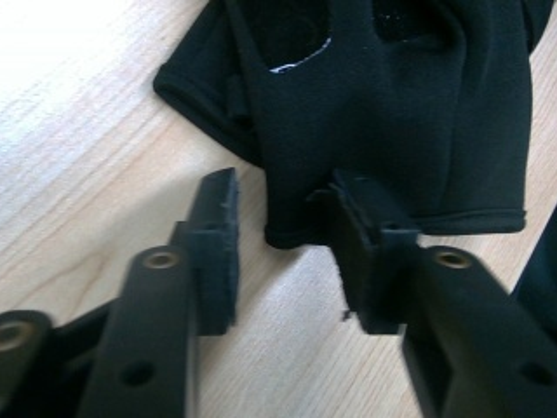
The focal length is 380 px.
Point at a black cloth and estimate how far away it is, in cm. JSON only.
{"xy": [376, 87], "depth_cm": 10.5}
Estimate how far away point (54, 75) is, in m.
0.097
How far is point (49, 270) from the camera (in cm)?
9.3
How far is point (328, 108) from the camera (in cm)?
10.5
